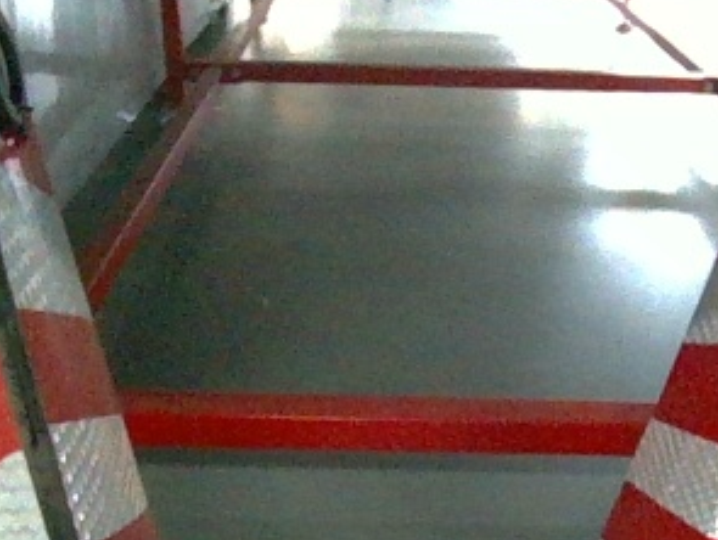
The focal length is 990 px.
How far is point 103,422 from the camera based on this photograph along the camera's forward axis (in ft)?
1.815

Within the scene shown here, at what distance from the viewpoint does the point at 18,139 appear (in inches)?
19.09

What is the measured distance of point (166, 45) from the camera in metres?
2.133

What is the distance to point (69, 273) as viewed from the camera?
1.756ft

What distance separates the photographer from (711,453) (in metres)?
0.599

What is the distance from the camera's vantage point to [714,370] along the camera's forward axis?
617 mm

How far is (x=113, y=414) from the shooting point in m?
0.575

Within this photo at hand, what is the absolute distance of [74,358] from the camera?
51.9 centimetres
